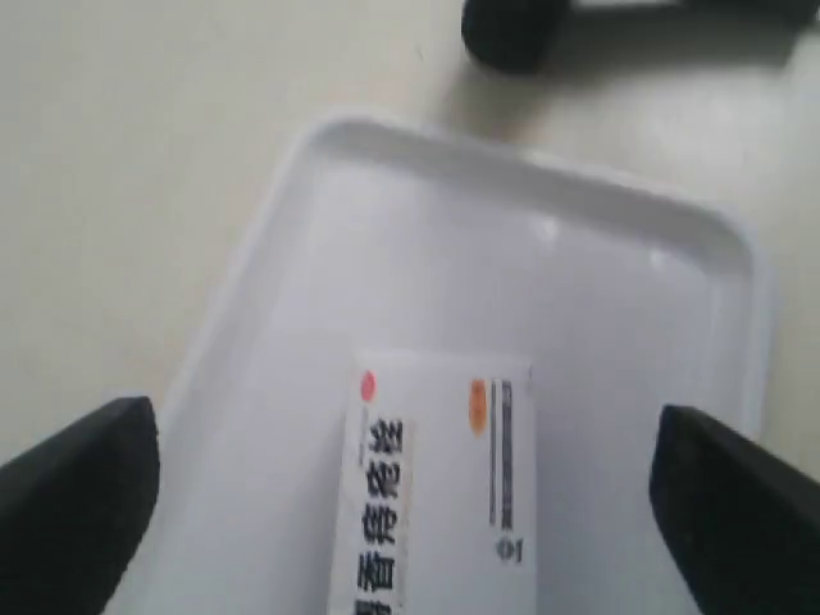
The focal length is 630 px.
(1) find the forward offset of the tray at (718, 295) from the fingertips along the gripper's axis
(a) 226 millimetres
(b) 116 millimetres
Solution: b
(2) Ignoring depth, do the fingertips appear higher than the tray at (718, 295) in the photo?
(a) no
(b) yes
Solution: a
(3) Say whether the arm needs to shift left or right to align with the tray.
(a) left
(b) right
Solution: b
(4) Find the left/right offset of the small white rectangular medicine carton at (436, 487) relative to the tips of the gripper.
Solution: Right: 6 millimetres.
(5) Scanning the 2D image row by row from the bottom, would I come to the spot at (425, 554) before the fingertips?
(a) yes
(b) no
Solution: a
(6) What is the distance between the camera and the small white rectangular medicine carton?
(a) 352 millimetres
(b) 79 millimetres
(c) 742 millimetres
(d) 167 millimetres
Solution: d
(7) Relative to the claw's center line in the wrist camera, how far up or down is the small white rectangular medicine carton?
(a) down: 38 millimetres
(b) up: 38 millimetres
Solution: a
